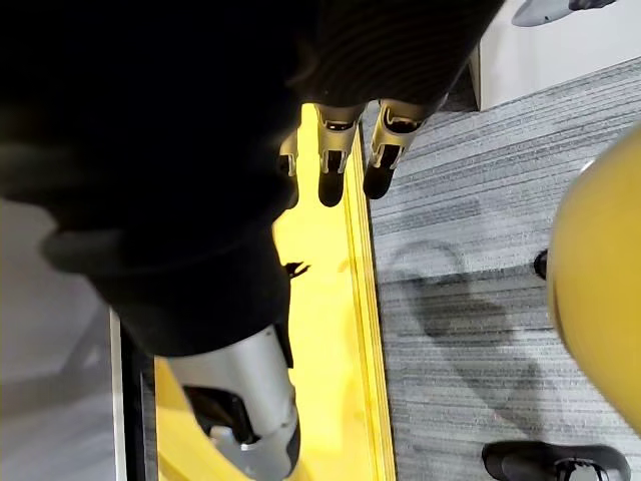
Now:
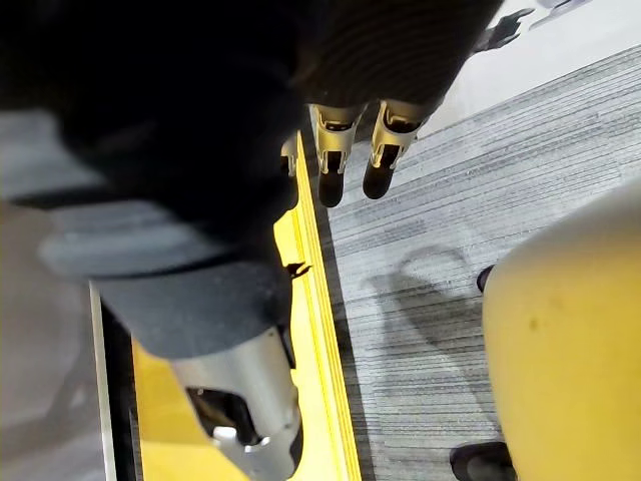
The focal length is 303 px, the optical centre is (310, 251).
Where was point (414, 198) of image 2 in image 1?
[468, 177]
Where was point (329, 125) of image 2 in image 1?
on the gripper
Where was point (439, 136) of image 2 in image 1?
[504, 110]
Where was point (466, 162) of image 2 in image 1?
[533, 141]
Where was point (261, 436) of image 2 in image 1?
on the gripper
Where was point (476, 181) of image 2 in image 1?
[542, 162]
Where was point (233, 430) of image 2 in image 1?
on the gripper
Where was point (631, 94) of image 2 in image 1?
out of view
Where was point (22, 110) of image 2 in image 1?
on the gripper
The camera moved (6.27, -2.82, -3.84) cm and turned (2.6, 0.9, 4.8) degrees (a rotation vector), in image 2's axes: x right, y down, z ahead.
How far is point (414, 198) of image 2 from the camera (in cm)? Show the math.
In image 1: (468, 177)
Lens distortion: small
Corrected for the turn = (468, 177) rotated by (-2.6, -0.9, -4.8) degrees = (454, 179)
Shift in x = 454 - 414 = 40 px
Pixels from centre = 454 - 310 = 144 px
Depth = (focal length · move right - pixels from centre · move ahead) / shift = (303 · 6.27 - 144 · (-3.84)) / 40 = (1899.81 - (-552.96)) / 40 = 2452.77 / 40 = 61.3 cm
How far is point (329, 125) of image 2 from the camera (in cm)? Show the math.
In image 1: it moves with the camera, so can't triangulate
Estimated depth ≈ 13.4 cm
